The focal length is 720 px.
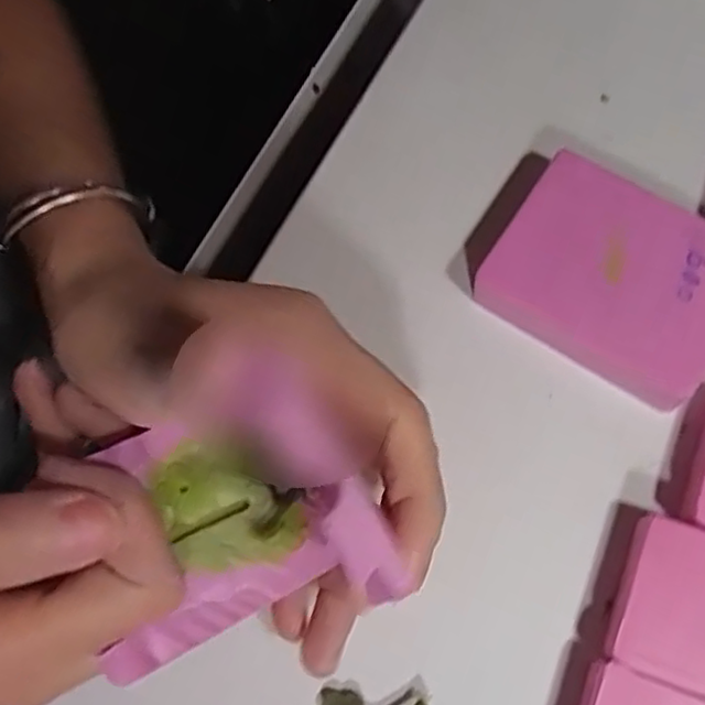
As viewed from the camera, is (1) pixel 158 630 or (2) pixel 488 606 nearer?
(1) pixel 158 630

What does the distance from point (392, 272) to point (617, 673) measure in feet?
0.480

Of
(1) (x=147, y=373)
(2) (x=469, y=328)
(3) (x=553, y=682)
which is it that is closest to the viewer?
(1) (x=147, y=373)

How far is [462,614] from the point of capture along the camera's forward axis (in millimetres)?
221

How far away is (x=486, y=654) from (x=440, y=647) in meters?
0.014

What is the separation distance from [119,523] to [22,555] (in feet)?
0.065

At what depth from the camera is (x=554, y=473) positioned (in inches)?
9.10

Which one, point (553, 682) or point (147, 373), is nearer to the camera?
point (147, 373)

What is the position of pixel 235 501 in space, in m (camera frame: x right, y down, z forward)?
(-0.030, 0.039, 0.190)

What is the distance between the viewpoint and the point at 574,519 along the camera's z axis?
226 mm

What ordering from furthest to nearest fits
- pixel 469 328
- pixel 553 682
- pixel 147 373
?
pixel 469 328
pixel 553 682
pixel 147 373

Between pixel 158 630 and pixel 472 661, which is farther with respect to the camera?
pixel 472 661

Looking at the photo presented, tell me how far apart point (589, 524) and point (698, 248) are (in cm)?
9.6

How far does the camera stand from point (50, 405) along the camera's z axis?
0.201 metres

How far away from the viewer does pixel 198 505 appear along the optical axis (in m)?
0.187

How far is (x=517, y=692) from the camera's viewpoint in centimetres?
21.2

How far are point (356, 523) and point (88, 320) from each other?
0.322 feet

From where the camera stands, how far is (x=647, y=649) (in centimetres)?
19.6

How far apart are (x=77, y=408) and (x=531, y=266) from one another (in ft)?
0.468

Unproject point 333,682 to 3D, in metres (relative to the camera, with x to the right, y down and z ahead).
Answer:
(-0.006, 0.102, 0.220)

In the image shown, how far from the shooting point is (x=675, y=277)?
0.738 ft

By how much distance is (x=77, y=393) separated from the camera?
0.200 meters

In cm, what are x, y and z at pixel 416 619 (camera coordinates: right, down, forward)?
(2.1, 8.5, 22.4)
